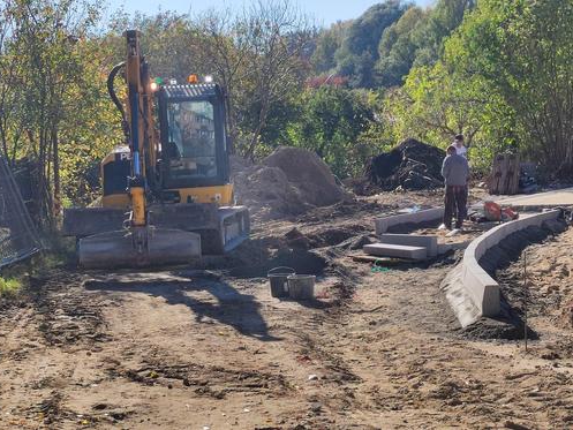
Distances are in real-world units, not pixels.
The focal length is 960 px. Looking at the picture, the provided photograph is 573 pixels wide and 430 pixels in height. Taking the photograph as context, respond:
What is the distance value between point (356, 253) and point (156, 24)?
80.0 feet

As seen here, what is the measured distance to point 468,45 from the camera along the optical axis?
3268 cm

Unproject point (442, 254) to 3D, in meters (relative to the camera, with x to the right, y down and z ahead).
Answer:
(2.67, 0.67, 16.47)

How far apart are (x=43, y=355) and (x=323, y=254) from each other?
8345mm

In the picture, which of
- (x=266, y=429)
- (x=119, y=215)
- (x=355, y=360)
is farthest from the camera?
(x=119, y=215)

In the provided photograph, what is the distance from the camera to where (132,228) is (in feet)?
46.2

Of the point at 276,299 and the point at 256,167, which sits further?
the point at 256,167

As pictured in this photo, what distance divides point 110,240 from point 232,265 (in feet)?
8.99

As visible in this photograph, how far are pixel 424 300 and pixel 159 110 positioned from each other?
21.0 ft

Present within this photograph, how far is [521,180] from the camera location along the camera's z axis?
28.3 meters

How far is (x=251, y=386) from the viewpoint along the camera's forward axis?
8.06m

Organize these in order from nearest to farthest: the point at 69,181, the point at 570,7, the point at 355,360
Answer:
the point at 355,360 < the point at 69,181 < the point at 570,7

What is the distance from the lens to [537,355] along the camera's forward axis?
8821 mm

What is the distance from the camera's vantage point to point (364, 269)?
53.1ft

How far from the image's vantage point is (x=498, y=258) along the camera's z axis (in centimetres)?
1545

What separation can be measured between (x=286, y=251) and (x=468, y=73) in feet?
59.0

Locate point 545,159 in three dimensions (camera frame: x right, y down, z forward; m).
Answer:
(8.45, -1.80, 31.29)

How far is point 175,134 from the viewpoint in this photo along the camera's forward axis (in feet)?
55.4

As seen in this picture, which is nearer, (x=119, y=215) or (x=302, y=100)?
(x=119, y=215)

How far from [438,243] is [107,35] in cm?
975

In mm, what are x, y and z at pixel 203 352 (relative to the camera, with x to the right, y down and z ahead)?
(-825, 1363, 9560)

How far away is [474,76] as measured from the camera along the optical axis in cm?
3240

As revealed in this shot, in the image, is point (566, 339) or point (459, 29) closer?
point (566, 339)
